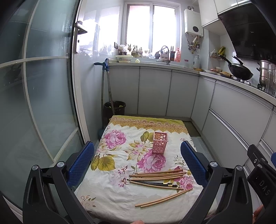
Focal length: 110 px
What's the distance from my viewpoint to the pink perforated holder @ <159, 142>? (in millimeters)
about 529 mm
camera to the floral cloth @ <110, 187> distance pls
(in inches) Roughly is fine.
about 14 in
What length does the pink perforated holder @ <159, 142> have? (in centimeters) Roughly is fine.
about 13 cm
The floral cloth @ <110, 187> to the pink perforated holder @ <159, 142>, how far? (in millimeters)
about 328 mm
